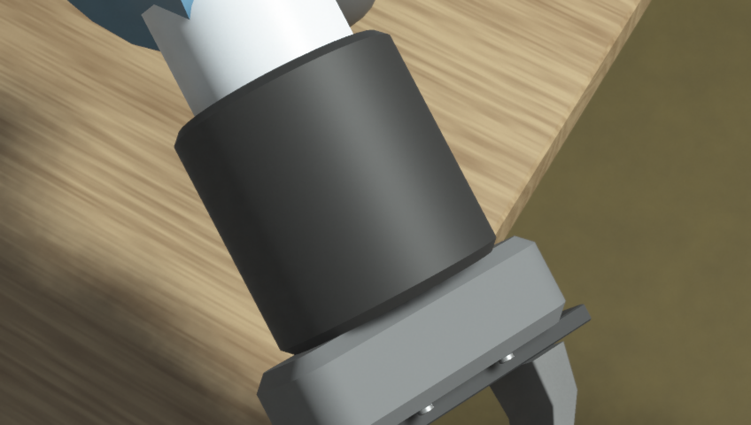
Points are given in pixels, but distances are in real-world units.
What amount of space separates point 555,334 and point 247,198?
0.112 metres

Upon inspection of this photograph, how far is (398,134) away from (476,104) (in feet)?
0.683

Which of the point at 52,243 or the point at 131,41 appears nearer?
the point at 131,41

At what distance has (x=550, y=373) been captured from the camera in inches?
17.37

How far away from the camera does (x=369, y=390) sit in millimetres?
400

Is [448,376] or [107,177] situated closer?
[448,376]

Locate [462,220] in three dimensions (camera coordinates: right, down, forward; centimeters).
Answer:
(2.5, 0.2, 41.3)

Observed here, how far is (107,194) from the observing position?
59.1 centimetres

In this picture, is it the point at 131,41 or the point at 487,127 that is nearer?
the point at 131,41

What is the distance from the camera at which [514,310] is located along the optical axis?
0.433m

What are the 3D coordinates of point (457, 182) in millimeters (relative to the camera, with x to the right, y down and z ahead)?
(24, -9, 420)

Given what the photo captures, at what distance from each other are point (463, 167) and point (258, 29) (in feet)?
0.668

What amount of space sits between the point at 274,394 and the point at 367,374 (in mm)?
28

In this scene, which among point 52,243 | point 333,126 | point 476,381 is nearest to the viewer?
point 333,126

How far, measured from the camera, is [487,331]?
0.426 m

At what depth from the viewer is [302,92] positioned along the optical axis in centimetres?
40.0

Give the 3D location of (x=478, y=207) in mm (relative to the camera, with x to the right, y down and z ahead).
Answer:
(31, -1, 427)

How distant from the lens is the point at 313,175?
15.72 inches

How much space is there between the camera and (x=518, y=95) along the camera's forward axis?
61.4 centimetres

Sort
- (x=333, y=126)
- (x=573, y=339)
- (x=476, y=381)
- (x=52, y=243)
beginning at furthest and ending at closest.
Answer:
(x=573, y=339), (x=52, y=243), (x=476, y=381), (x=333, y=126)

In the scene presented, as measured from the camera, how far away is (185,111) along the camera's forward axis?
2.000 feet

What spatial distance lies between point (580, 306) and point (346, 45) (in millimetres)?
119

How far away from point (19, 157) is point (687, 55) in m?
1.011
